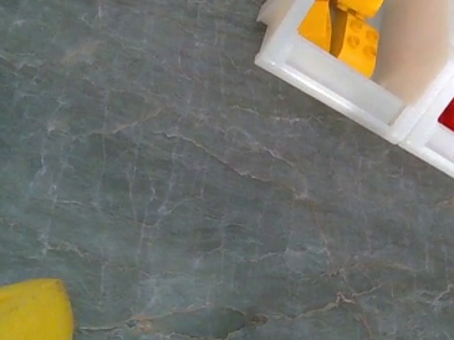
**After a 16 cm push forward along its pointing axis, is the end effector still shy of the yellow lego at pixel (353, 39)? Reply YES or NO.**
YES

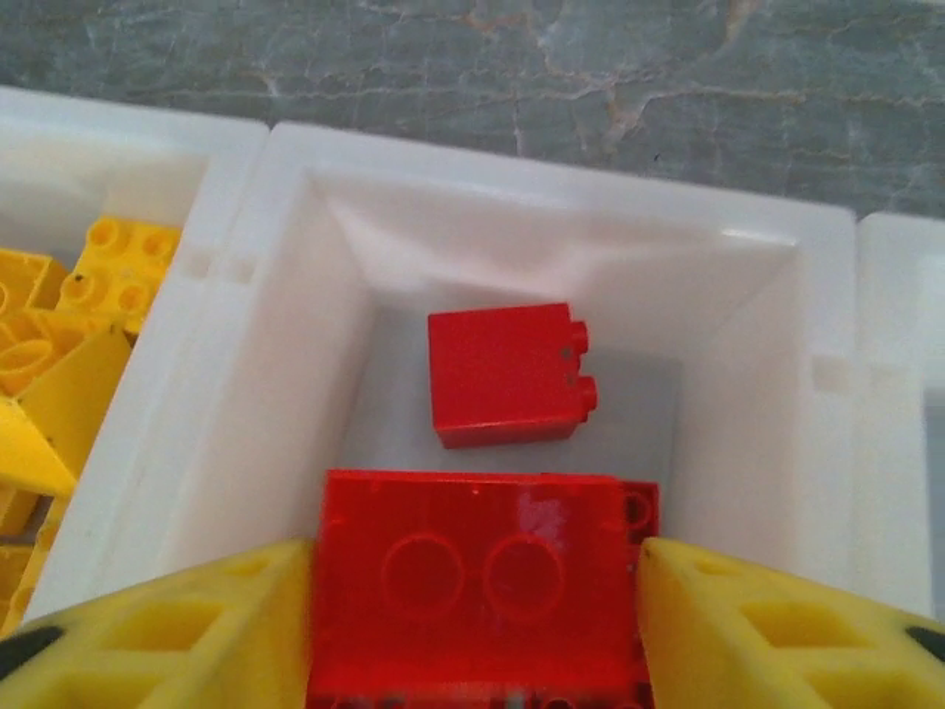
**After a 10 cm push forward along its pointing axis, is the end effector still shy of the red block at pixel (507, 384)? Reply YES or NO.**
NO

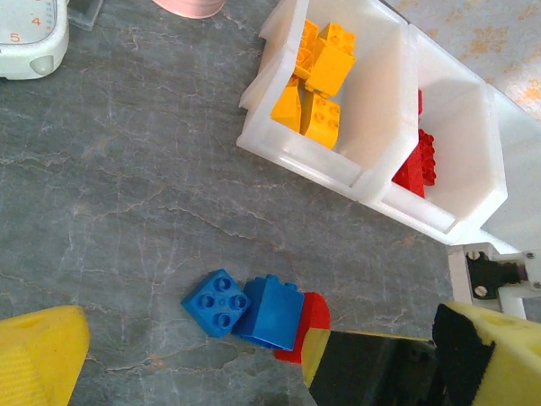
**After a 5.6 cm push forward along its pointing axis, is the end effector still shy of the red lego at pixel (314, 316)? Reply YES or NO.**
YES

